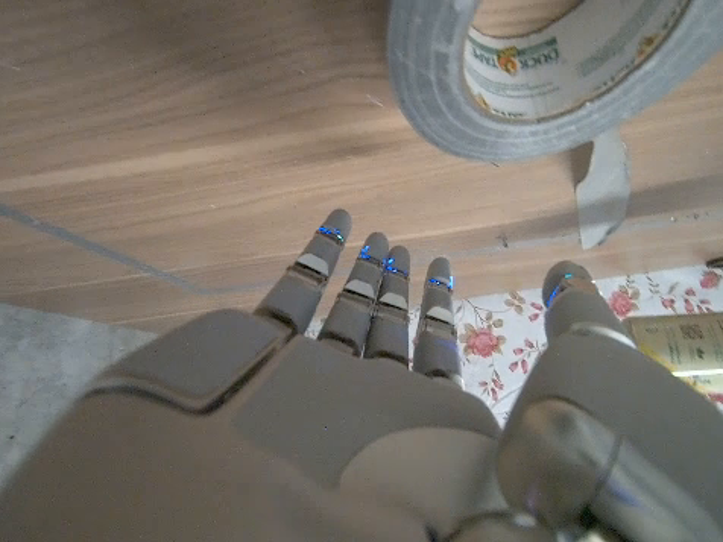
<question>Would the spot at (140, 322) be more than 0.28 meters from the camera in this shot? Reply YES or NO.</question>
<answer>YES</answer>
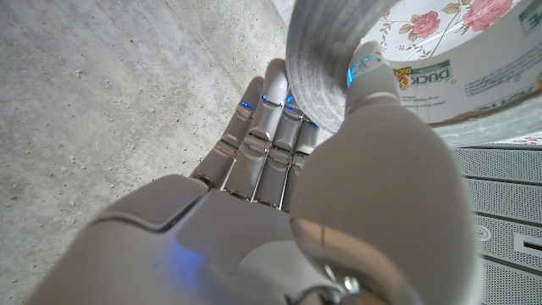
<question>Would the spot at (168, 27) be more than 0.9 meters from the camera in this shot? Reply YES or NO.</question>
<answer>NO</answer>
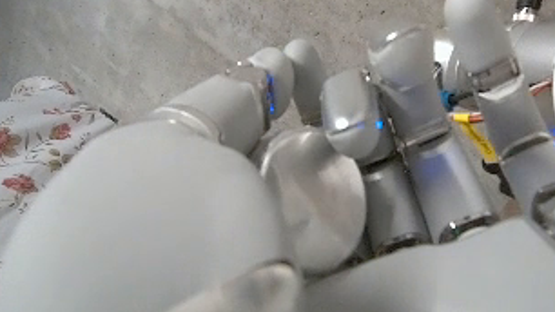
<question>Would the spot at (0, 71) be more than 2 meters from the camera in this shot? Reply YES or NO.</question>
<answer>NO</answer>
